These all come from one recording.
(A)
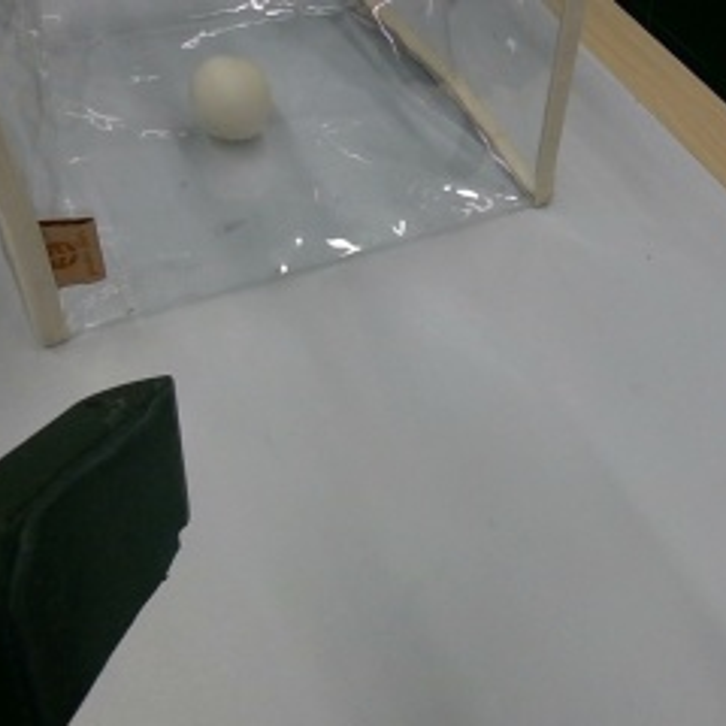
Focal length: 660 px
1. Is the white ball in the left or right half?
Left
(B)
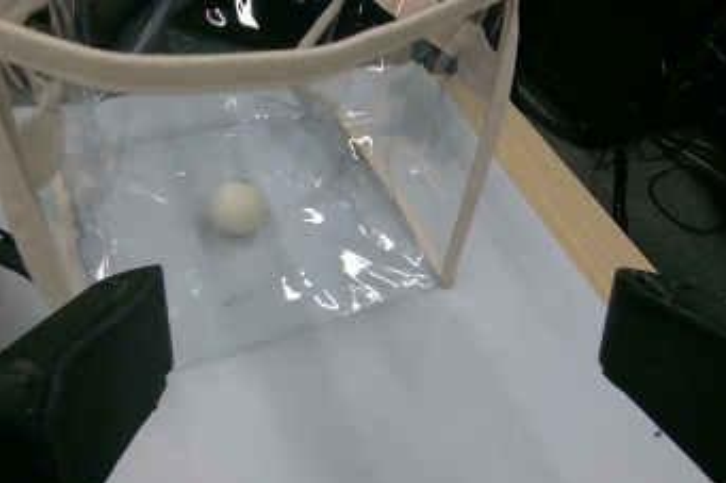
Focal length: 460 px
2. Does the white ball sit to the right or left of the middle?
Left
